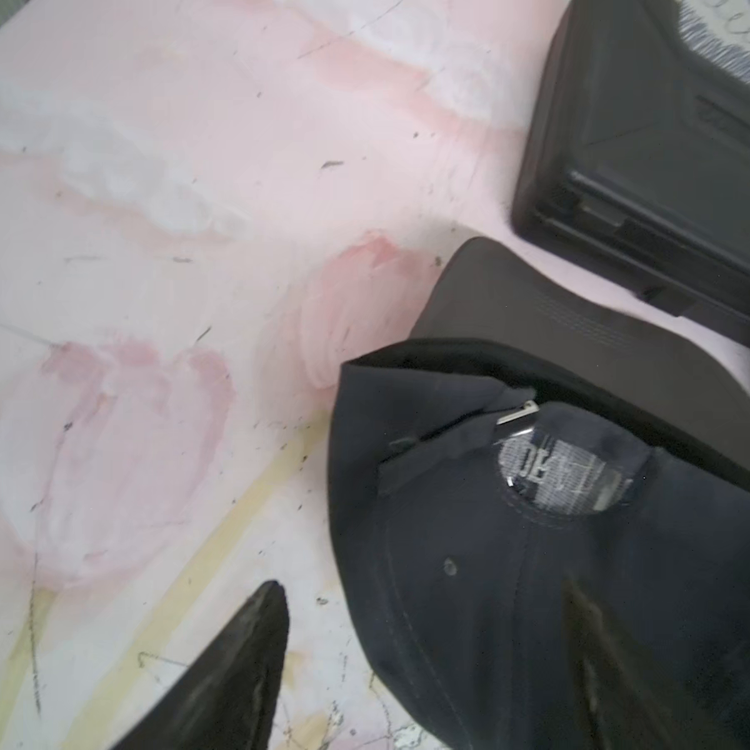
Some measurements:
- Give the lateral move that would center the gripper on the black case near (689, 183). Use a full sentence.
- The left/right displacement of the black case relative to the tool tip is 14.9cm to the right.
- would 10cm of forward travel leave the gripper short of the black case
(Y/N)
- Y
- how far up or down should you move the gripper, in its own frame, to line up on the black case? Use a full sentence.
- Measured in the wrist cam image, the black case's vertical distance from the end effector's aim line is 6.6cm up.
